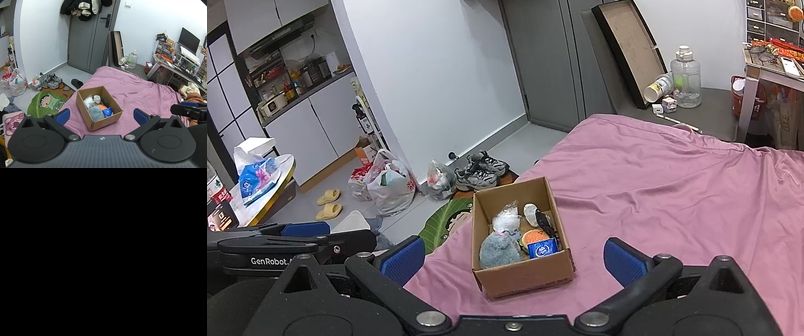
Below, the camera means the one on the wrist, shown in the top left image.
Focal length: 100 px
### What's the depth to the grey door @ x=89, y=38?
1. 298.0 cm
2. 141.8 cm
2

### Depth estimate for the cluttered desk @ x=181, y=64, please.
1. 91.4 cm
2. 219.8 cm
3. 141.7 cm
1

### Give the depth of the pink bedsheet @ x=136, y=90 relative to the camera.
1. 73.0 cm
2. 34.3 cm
1

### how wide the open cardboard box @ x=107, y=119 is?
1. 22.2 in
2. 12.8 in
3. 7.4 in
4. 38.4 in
3

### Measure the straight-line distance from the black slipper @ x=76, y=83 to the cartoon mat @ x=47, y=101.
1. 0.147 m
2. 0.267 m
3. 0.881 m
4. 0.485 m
4

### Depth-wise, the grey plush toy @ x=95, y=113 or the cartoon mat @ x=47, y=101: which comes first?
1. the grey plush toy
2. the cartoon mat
1

